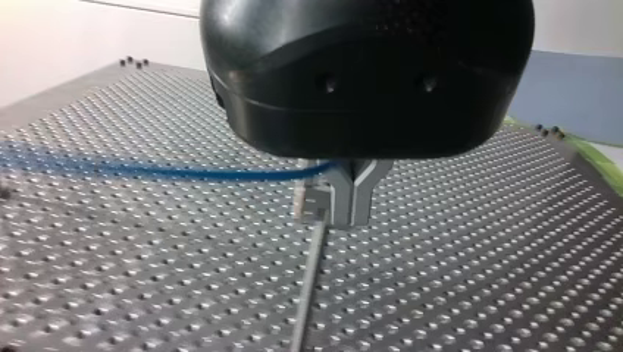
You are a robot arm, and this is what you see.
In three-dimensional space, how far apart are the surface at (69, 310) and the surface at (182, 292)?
Around 6.9 centimetres, point to point.
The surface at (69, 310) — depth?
Roughly 28.5 centimetres.
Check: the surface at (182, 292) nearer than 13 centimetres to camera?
no
